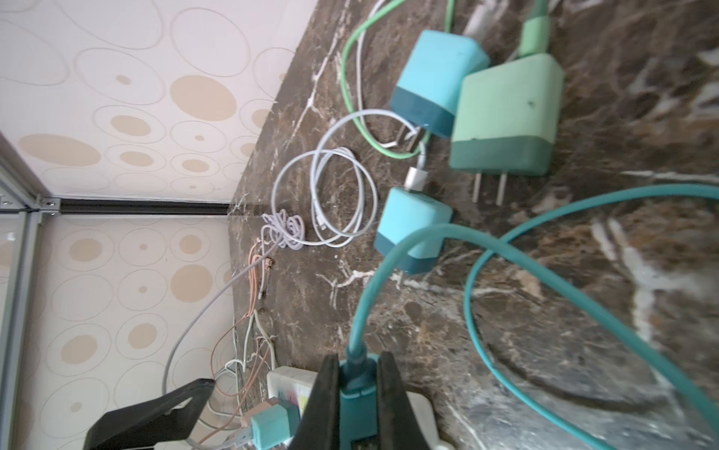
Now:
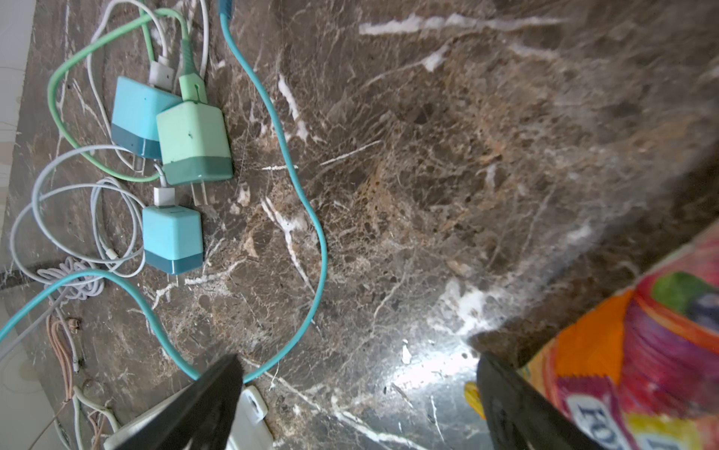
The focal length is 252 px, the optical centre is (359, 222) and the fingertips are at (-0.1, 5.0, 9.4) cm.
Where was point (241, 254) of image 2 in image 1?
[507, 282]
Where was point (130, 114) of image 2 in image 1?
[426, 75]
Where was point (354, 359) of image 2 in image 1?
out of view
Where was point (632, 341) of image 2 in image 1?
out of view
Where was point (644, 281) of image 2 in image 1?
out of view
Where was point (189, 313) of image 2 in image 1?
[386, 311]
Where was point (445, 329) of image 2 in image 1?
out of view
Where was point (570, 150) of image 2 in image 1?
out of view
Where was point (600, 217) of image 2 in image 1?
out of view
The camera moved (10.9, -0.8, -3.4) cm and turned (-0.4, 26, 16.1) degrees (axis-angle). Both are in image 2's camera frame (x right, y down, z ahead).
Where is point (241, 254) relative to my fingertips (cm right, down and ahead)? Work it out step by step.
In image 1: (507, 282)
Lens distortion: small
With the camera's turn undone = (507, 282) rotated by (0.4, -26, -16.1) degrees = (388, 249)
Disparity in x = 388 - 241 = 147 px
Pixels from centre = 388 - 359 = 29 px
Depth = (focal length * move right - pixels from centre * move ahead) / disparity = (252 * 10.9 - 29 * (-3.4)) / 147 = (2746.8 - (-98.6)) / 147 = 2845.4 / 147 = 19.4 cm
Right of the camera ~ -9.1 cm
Down from the camera ~ 2.3 cm
Offset = (right, down, depth) - fingertips = (-9.1, 2.3, 19.4) - (-0.1, 5.0, 9.4) = (-9.0, -2.7, 10.0) cm
Between the fingers? no
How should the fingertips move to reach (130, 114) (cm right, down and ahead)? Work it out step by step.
In image 1: (426, 75)
Lens distortion: small
With the camera's turn undone = (426, 75) rotated by (0.4, -26, -16.1) degrees = (266, 73)
Disparity in x = 266 - 130 = 136 px
Pixels from centre = 266 - 359 = -93 px
Depth = (focal length * move right - pixels from centre * move ahead) / disparity = (252 * 10.9 - (-93) * (-3.4)) / 136 = (2746.8 - 316.2) / 136 = 2430.6 / 136 = 17.9 cm
Right of the camera ~ -16.3 cm
Down from the camera ~ -7.2 cm
Offset = (right, down, depth) - fingertips = (-16.3, -7.2, 17.9) - (-0.1, 5.0, 9.4) = (-16.2, -12.2, 8.5) cm
Between the fingers? no
